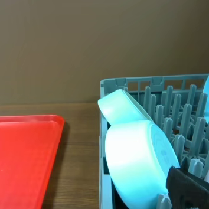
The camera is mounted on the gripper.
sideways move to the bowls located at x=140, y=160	6 centimetres to the right
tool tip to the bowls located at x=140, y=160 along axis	9 centimetres
